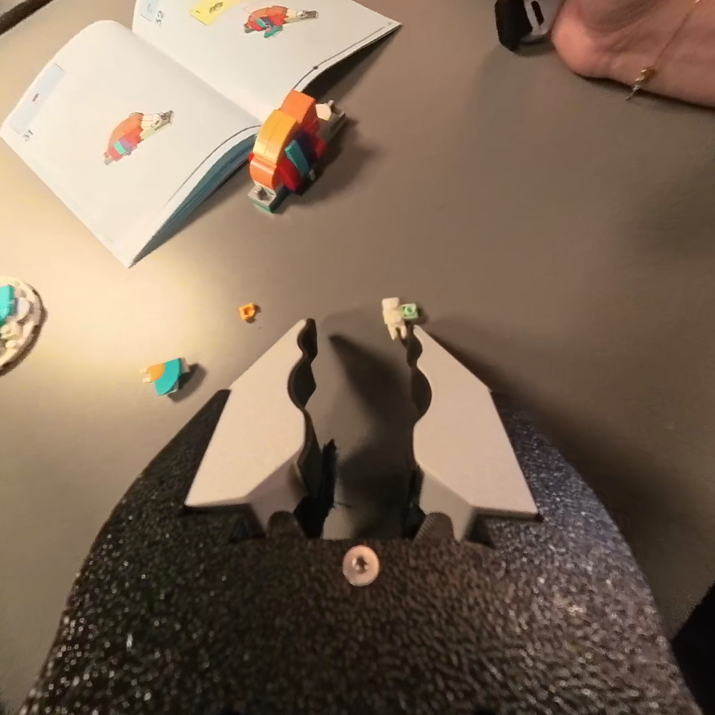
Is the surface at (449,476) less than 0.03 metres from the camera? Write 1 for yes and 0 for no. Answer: 0
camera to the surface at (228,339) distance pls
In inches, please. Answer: Roughly 6.4 inches.
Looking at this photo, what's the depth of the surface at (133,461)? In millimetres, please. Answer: The camera is 151 millimetres from the surface at (133,461).
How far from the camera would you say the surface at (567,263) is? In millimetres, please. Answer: About 156 millimetres from the camera.
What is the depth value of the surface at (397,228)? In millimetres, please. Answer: The camera is 171 millimetres from the surface at (397,228).
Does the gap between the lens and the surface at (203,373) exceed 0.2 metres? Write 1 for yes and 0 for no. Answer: 0
